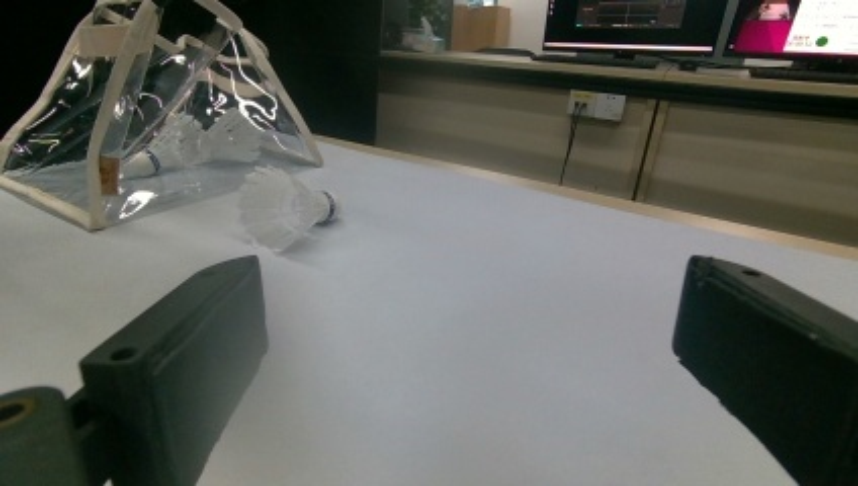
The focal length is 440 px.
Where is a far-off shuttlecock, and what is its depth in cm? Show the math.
Location: (282, 207)
Opposite edges: (241, 192), (312, 228)
Size in the image = √((312 − 241)² + (228 − 192)²) = 80 px
Physical size ≈ 5.8 cm
Distance = focal length × physical size / size in the image = 440 × 5.8 / 80 = 31.9 cm
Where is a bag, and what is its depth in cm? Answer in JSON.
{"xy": [152, 122], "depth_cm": 36.4}
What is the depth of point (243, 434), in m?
0.179
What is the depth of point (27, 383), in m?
0.197
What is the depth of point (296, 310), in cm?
25.8
